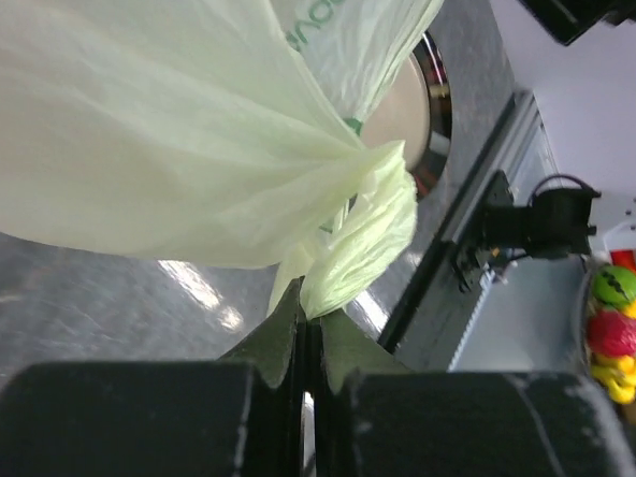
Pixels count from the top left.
Looking at this photo, what's the depth of point 462,274?
=> About 57.7 cm
Depth of point 564,190 from the viewer?
=> About 52.9 cm
What is the depth value of point 435,314?
=> About 54.5 cm
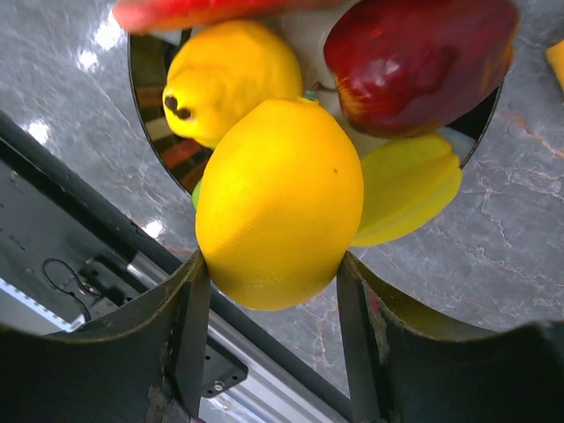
Looking at this photo, what's the depth of point 272,211?
=> About 11.6 cm
Depth of the yellow lemon at 278,204 from the viewer?
=> About 11.5 cm
What is the depth value of point 492,24?
=> About 14.5 cm
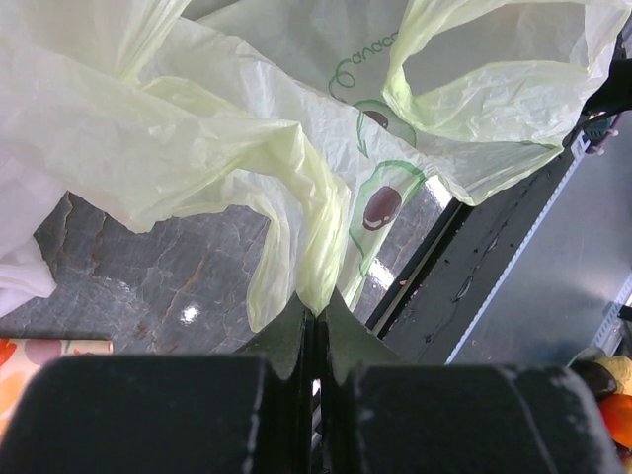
Looking at this photo, what's the depth of point 234,457?
=> About 2.9 cm
Depth of point 172,328 from the viewer?
=> About 29.9 cm
What is the depth value of point 612,235?
=> About 66.6 cm
